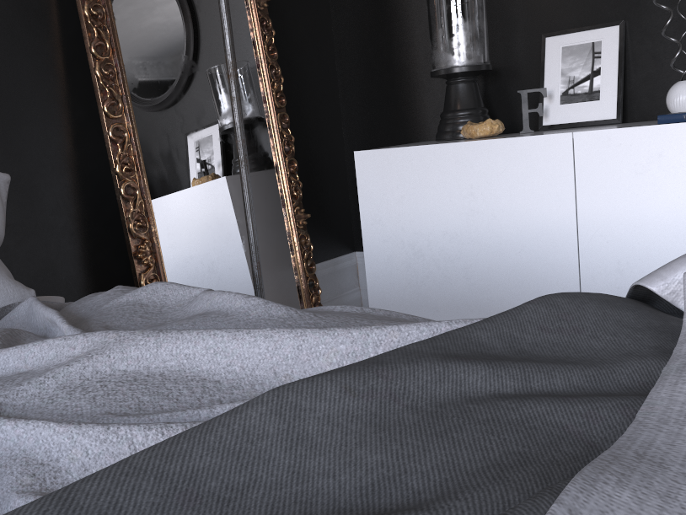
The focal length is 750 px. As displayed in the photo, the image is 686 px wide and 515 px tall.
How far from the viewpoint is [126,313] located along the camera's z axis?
1.36 metres

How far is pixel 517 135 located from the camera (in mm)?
2966

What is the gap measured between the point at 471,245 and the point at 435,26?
0.99 m

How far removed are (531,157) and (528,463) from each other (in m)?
2.23

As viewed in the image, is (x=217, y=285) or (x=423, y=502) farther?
(x=217, y=285)

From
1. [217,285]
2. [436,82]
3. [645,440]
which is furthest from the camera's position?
[436,82]

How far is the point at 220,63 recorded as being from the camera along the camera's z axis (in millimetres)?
3104

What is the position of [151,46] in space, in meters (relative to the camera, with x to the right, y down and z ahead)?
(-0.73, -0.80, 2.82)

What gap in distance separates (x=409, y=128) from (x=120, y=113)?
5.06 ft

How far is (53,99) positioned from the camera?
2.61m

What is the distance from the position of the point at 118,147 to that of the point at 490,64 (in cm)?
160

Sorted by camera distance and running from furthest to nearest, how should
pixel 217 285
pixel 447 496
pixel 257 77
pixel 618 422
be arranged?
1. pixel 257 77
2. pixel 217 285
3. pixel 618 422
4. pixel 447 496

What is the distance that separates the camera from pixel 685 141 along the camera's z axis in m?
2.37

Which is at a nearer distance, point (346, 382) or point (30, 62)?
point (346, 382)

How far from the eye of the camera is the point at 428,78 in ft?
11.8

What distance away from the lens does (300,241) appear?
11.2 ft

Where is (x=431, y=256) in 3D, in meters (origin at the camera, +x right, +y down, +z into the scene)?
(0.35, 0.00, 3.01)

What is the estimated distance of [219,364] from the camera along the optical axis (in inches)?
36.8

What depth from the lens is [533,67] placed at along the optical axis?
3.28 meters

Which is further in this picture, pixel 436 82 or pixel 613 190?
pixel 436 82

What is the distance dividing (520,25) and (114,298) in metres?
2.44

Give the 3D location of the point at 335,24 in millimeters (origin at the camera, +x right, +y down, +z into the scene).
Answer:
(-38, -1195, 3850)

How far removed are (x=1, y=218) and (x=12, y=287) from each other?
1.21 ft
